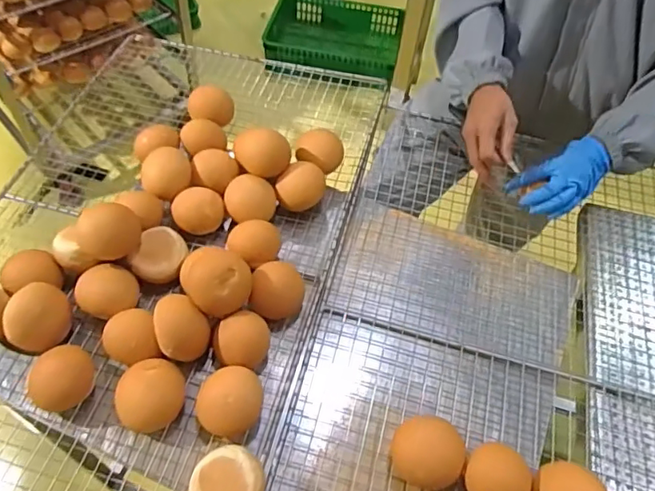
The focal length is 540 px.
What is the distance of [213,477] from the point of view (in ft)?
1.85

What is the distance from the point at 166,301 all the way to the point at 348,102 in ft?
1.67

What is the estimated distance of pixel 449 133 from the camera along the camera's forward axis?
969 mm

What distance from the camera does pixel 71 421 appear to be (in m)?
0.64

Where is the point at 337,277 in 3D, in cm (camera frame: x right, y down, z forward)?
(1.5, 4.6, 78.4)

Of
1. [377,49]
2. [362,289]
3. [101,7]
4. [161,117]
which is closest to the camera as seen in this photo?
[362,289]

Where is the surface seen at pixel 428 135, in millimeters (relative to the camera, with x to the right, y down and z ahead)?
(180, -197, 967)

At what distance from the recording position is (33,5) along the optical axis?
1524 mm

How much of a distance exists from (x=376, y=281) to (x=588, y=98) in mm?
474

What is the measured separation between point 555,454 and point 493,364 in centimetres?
12.6

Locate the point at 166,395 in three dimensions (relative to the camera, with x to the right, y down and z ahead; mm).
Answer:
(-191, 178, 637)

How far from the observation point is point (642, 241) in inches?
33.55

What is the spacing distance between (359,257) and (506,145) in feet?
0.88

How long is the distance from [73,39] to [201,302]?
128.7 cm

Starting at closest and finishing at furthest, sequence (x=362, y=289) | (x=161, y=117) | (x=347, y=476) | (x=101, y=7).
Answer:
(x=347, y=476)
(x=362, y=289)
(x=101, y=7)
(x=161, y=117)

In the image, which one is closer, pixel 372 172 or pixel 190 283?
pixel 190 283

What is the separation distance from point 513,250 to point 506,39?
1.133 feet

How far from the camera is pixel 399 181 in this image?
90.3 centimetres

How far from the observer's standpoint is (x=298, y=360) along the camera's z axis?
702 millimetres

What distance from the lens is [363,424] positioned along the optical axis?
663 millimetres

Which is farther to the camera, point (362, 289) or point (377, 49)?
point (377, 49)

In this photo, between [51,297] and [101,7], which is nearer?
[51,297]

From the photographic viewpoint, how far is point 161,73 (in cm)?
184.1
